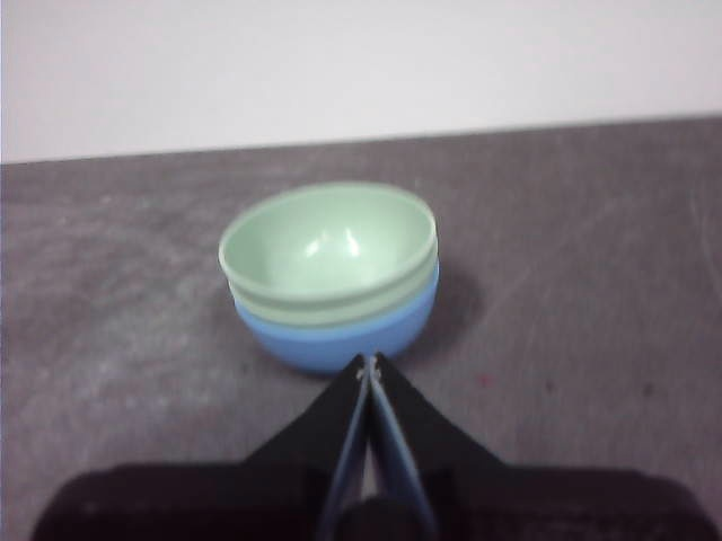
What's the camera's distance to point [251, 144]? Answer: 80.2 cm
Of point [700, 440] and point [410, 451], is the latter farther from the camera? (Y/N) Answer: N
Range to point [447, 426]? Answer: 9.3 cm
